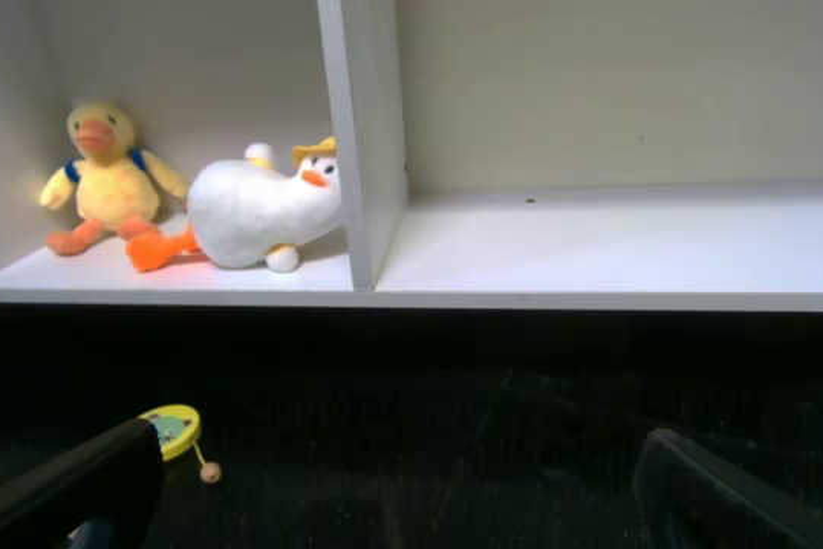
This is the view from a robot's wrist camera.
Q: How distant is the drum seen at [175, 432] from the gripper fingertips? A rough figure will do.
A: Approx. 28 cm
